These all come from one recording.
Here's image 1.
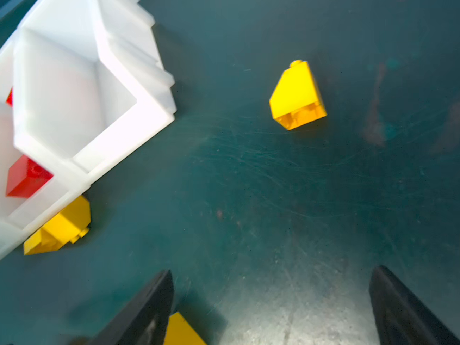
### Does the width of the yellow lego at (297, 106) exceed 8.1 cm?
No.

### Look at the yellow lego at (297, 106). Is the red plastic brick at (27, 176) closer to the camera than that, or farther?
farther

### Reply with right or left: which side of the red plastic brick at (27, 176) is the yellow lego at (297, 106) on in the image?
right

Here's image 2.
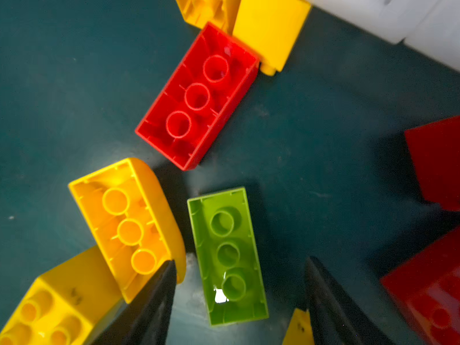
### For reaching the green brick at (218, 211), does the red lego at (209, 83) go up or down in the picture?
down

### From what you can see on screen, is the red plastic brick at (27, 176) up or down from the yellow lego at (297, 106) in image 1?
down

